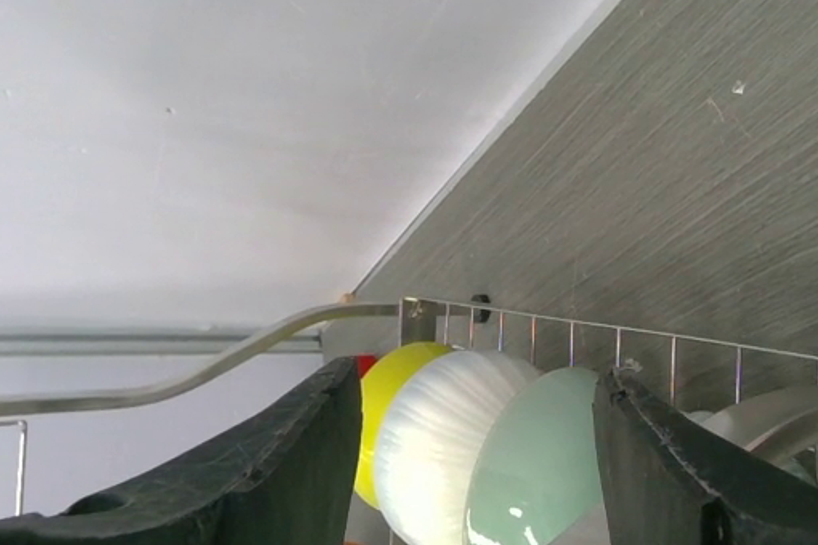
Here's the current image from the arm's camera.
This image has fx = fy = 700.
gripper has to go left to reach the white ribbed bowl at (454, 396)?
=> yes
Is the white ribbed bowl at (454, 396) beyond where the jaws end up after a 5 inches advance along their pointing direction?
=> no
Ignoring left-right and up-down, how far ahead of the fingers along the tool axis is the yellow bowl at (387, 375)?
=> Something like 13.5 centimetres.
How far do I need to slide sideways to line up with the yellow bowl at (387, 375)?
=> It comes to 5.5 centimetres to the left.
